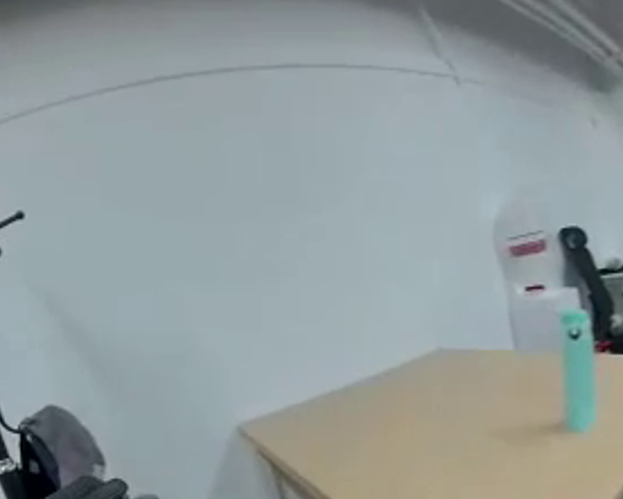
Next, the distance between the spot at pixel (84, 375) and the spot at pixel (159, 427). Answer in centimeters. Reply in plain English.
Straight-line distance, the spot at pixel (84, 375) to the spot at pixel (159, 427): 33.1 cm.
what is distance of the spot at pixel (369, 184) to the camera
Answer in centimeters. Use a full sentence.
The z-distance from the camera to the spot at pixel (369, 184) is 171.4 cm.
Give me the depth of the spot at pixel (84, 254). Answer in centimeters. Use a full sentence.
By my estimate, the spot at pixel (84, 254) is 104.6 cm from the camera.
Can you tell how far the spot at pixel (165, 335) is from the camera? Answer in centimeters. Use a full sentence.
In camera coordinates, the spot at pixel (165, 335) has a depth of 109.7 cm.
Quick one: depth of the spot at pixel (389, 265)? Answer in centimeters. Use a full sentence.
From the viewpoint of this photo, the spot at pixel (389, 265) is 164.0 cm away.
Measure the straight-line distance from the spot at pixel (152, 387) to the spot at pixel (389, 265). Answer in centimeters. Use a full sentence.
The distance of the spot at pixel (152, 387) from the spot at pixel (389, 265) is about 113.8 cm.
From where this photo was taken, how far away is the spot at pixel (159, 427)? Answer in centimeters. Use a full sentence.
The distance between the camera and the spot at pixel (159, 427) comes out to 98.8 cm.
